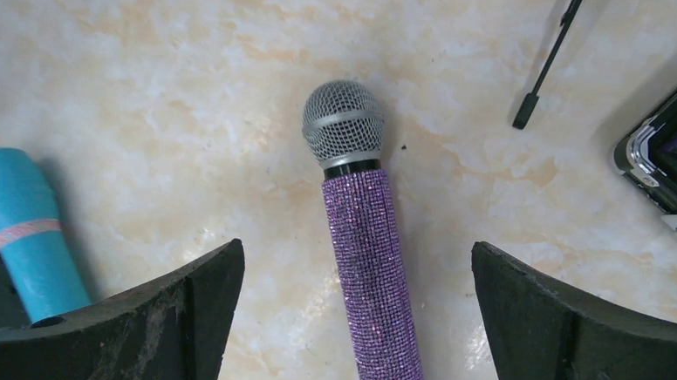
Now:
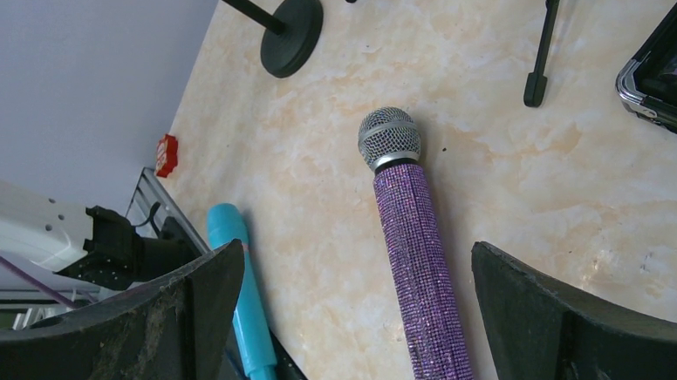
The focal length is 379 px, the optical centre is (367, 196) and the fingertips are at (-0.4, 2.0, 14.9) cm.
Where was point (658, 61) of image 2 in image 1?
[670, 135]
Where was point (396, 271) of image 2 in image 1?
[348, 287]
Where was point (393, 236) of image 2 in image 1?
[347, 250]
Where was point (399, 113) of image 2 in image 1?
[369, 100]
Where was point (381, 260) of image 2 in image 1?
[306, 267]
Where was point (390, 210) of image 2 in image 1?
[351, 225]
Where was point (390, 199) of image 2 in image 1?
[350, 208]
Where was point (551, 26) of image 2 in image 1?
[558, 46]
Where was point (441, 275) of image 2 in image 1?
[401, 296]
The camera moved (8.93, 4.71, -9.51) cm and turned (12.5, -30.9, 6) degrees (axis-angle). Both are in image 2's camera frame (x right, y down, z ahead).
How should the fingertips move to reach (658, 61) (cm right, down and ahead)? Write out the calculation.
Same point in image 1: (670, 135)
Lens distortion: small
Without the rotation = (670, 135) rotated by (-12.5, 30.9, -6) degrees = (1319, 114)
Shift in x = 1319 - 658 = 661 px
Pixels from centre = 1319 - 367 = 952 px
Depth = (focal length * move right - pixels from centre * move ahead) / shift = (379 * 8.93 - 952 * (-9.51)) / 661 = (3384.47 - (-9053.52)) / 661 = 12437.99 / 661 = 18.8 cm
Right of the camera ~ 14.7 cm
Down from the camera ~ -6.8 cm
From the fingertips = (right, down, depth) - fingertips = (14.7, -6.8, 18.8) - (-0.4, 2.0, 14.9) = (15.1, -8.8, 3.9) cm
Between the fingers? no
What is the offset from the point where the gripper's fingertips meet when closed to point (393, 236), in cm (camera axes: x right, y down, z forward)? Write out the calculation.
Same point in image 1: (347, 250)
Lens distortion: small
Without the rotation = (347, 250) rotated by (-12.5, 30.9, -6) degrees = (587, 345)
Shift in x = 587 - 393 = 194 px
Pixels from centre = 587 - 367 = 220 px
Depth = (focal length * move right - pixels from centre * move ahead) / shift = (379 * 8.93 - 220 * (-9.51)) / 194 = (3384.47 - (-2092.2)) / 194 = 5476.67 / 194 = 28.2 cm
Right of the camera = (x - centre x) * depth / focal length = (393 - 367) * 28.2 / 379 = 1.9 cm
Down from the camera = (y - centre y) * depth / focal length = (236 - 196) * 28.2 / 379 = 3.0 cm
From the fingertips = (right, down, depth) - fingertips = (1.9, 3.0, 28.2) - (-0.4, 2.0, 14.9) = (2.3, 1.0, 13.3) cm
Between the fingers? no
